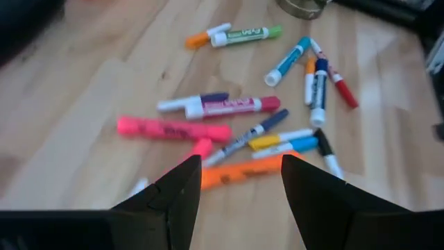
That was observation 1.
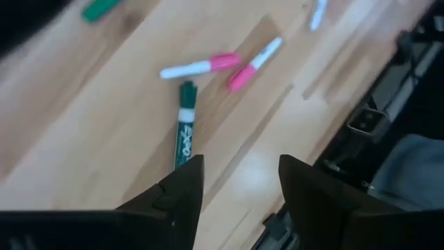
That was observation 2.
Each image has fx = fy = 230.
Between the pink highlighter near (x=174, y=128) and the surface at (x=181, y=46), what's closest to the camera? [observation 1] pink highlighter near (x=174, y=128)
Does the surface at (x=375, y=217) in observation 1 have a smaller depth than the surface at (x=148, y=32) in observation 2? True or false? true
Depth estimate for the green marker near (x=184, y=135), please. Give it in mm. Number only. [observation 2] 233
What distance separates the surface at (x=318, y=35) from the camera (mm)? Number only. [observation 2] 300
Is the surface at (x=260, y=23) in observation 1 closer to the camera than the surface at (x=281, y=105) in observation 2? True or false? false
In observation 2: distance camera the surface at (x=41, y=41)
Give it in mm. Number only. 171
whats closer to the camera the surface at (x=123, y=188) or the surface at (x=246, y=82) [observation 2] surface at (x=123, y=188)
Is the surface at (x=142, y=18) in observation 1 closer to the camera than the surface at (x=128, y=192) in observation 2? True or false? false
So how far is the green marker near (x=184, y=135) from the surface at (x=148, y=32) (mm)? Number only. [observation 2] 103
